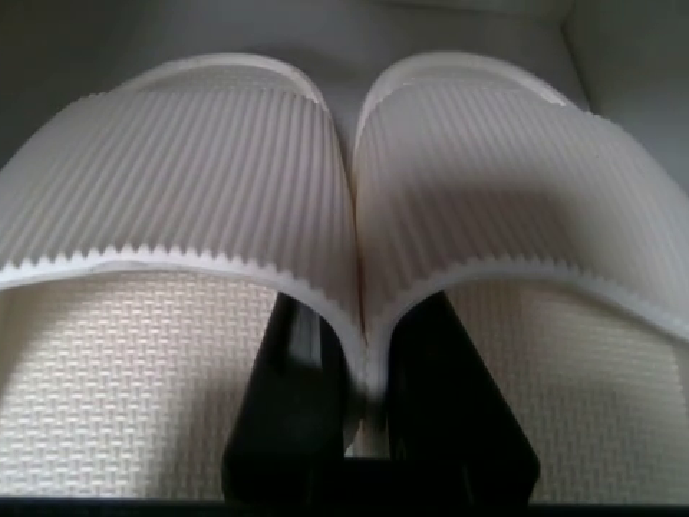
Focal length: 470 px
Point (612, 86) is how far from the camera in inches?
8.4

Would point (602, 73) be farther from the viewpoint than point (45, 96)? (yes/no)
Yes.

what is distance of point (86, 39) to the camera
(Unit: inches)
8.2

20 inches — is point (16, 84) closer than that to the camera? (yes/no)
Yes.

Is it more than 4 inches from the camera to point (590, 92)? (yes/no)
Yes.

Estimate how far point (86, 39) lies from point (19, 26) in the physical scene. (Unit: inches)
1.1

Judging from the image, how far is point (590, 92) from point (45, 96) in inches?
9.8

